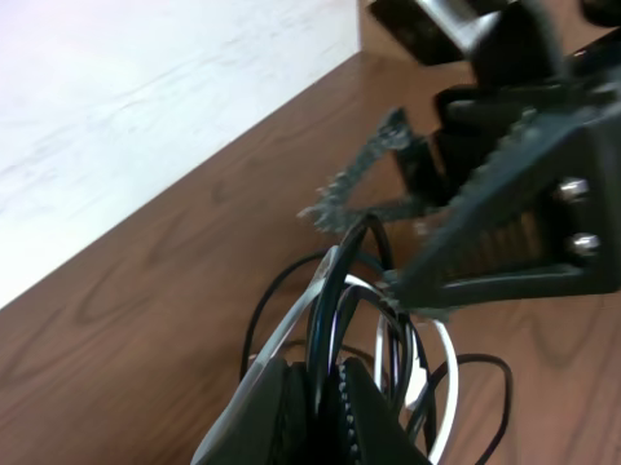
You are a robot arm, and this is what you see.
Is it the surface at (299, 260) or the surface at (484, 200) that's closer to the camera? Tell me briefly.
The surface at (484, 200) is the nearer one.

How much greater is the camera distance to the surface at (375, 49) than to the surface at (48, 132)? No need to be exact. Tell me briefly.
Roughly 46 cm farther from the camera.

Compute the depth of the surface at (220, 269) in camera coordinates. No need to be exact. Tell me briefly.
Depth: 52 cm.

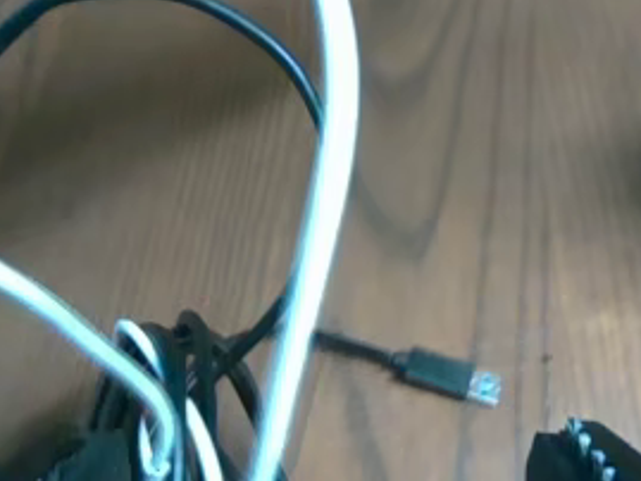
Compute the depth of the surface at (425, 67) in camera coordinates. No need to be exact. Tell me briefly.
Depth: 43 cm.

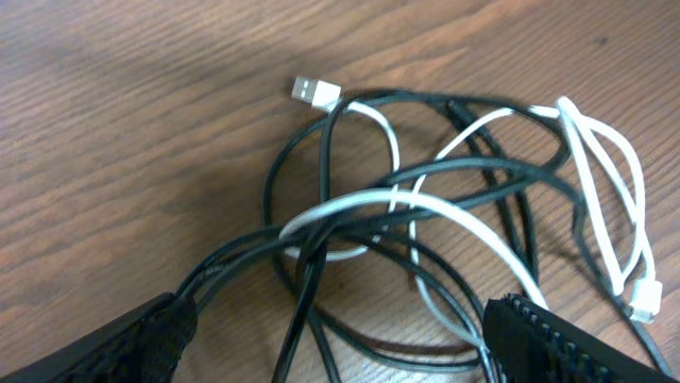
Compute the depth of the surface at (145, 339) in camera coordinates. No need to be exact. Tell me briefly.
Depth: 8 cm.

